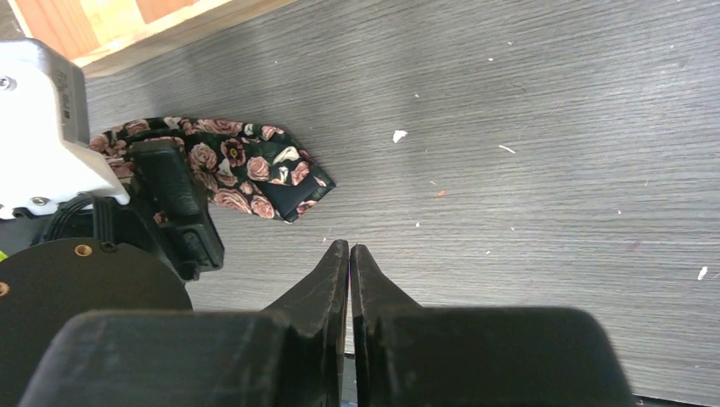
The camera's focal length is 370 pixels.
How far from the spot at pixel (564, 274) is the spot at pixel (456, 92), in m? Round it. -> I'd say 0.13 m.
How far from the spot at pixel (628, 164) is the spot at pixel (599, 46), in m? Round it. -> I'd say 0.06 m.
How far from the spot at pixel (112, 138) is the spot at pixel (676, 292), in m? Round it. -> I'd say 0.39 m.
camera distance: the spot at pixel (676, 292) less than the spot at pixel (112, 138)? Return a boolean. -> True
